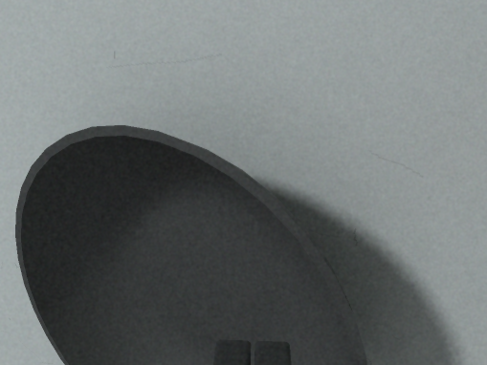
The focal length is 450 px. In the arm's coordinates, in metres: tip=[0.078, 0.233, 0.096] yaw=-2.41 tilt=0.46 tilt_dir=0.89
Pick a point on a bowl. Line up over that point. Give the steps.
Bowl: at (176, 274)
Where the gripper would land: (313, 269)
Gap right in the image ~ -0.058 m
Gap up in the image ~ -0.029 m
Image right, in the arm's axes = (cos(yaw), sin(yaw)) = (cos(-2.41), sin(-2.41)) = (-0.744, -0.668)
Image up, in the arm's axes = (-sin(yaw), cos(yaw)) = (0.668, -0.744)
Move = gap right * image right + gap up * image up = -0.058 * (-0.744, -0.668) + (-0.029) * (0.668, -0.744) = (0.024, 0.060) m
New position = tip + move = (0.078, 0.233) + (0.024, 0.060) = (0.102, 0.293) m
Distance to move = sqrt(0.024**2 + 0.060**2) = 0.065 m
Lined up before the move (within 0.02 m)? 0.065 >= 0.02, so no
